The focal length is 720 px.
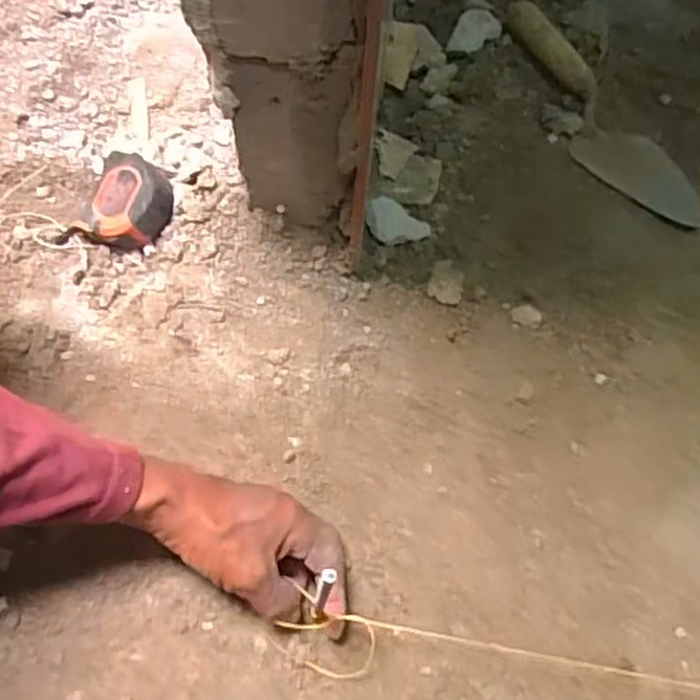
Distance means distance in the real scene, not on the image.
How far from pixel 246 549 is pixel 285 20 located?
1.111ft

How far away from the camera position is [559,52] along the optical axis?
0.767m

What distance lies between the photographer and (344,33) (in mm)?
437

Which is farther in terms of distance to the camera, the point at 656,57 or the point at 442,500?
the point at 656,57

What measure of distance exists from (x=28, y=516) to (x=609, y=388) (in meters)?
0.472

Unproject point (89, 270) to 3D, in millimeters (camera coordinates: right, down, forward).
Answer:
(-253, -77, 668)

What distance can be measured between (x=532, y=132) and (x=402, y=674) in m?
0.538

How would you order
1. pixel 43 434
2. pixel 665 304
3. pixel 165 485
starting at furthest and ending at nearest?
pixel 665 304, pixel 165 485, pixel 43 434

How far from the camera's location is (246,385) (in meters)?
0.610

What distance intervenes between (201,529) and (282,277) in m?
0.257

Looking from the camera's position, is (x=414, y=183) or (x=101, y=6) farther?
(x=101, y=6)

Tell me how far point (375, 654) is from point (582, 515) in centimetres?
19.2

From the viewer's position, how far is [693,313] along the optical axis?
686 millimetres

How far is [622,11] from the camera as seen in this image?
85.2 cm

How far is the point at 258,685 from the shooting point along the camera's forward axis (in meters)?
0.531

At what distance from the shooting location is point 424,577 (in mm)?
583

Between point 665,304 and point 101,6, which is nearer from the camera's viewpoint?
point 665,304

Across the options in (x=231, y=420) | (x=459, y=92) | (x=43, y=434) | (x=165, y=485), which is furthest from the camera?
(x=459, y=92)

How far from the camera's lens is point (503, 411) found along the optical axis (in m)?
0.647

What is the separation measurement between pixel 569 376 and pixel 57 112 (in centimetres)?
61.4

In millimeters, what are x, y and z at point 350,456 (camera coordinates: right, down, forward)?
(-3, 83, 616)

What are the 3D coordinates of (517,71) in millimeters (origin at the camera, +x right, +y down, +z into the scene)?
(190, -321, 814)

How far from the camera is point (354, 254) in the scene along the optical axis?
0.668 meters
